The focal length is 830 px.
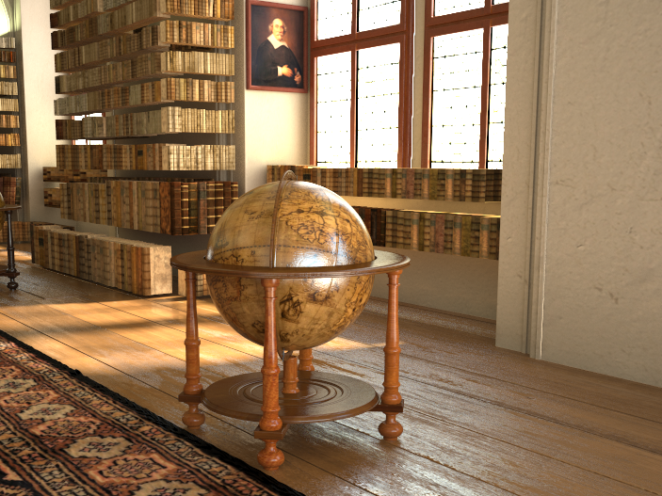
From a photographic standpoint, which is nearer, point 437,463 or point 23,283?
point 437,463

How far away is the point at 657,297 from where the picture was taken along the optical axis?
565 cm

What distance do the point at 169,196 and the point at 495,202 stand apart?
3.56 metres

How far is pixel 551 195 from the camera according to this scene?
6283 mm

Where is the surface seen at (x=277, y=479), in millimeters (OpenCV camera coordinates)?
(-253, 1094, 3880)

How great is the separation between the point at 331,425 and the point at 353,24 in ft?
19.0

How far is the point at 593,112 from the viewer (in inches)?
235

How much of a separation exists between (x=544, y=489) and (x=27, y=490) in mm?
2348

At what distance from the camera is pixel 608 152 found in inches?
232

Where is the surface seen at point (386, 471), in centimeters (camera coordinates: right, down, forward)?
(27, 108, 402)

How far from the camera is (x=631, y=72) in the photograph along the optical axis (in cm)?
574

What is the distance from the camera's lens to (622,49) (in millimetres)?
5781

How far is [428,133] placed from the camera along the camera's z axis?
8.56 metres

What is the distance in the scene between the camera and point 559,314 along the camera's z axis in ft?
20.6

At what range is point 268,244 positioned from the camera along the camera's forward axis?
4.05 meters

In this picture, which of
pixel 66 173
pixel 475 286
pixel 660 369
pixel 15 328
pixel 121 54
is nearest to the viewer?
pixel 660 369

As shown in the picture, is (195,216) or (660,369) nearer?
(660,369)

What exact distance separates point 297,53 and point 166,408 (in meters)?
6.08

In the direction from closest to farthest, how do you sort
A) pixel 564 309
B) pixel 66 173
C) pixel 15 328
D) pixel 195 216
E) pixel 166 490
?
pixel 166 490 < pixel 564 309 < pixel 15 328 < pixel 195 216 < pixel 66 173

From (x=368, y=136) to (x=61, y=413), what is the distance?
547cm

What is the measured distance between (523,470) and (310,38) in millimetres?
7076

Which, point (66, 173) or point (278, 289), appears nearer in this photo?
point (278, 289)

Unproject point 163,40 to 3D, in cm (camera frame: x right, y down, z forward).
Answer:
(-182, -224, 911)
